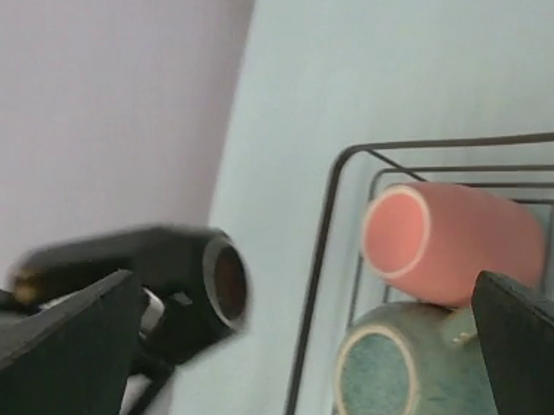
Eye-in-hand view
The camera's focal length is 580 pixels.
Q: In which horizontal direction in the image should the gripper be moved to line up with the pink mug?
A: right
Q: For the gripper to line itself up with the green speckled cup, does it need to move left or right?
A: right
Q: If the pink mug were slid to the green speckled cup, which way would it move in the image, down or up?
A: down
